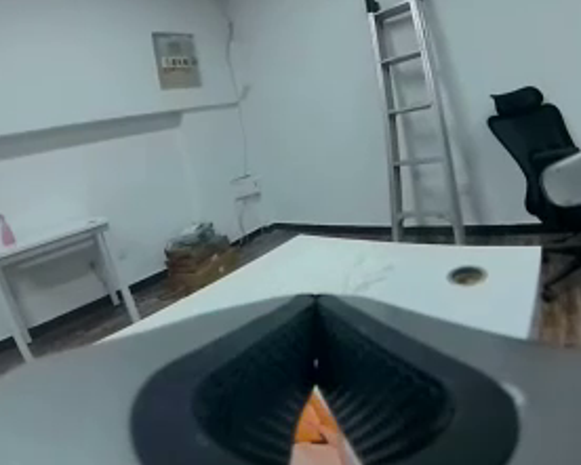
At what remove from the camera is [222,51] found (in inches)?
99.12

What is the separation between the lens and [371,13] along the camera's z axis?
1.611 meters

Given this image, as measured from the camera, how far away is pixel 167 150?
92.88 inches

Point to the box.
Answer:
(312, 419)

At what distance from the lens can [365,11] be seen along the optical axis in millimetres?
1715

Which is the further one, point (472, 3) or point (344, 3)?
point (344, 3)

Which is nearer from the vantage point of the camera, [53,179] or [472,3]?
[472,3]

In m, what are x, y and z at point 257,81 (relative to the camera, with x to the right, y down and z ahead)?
(-0.298, -1.279, 2.496)

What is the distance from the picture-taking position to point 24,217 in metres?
1.731

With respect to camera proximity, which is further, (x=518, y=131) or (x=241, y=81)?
(x=241, y=81)

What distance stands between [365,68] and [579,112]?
1351 mm

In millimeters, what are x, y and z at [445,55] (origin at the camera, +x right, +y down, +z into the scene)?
(927, -1014, 1548)

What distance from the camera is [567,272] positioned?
112.0 centimetres

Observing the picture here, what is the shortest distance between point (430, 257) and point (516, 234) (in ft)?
5.371

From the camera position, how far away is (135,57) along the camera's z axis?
2.008 meters

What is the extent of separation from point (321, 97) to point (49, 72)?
190.1 centimetres

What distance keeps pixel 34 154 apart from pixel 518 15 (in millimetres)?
3032

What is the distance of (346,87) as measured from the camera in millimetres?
2030
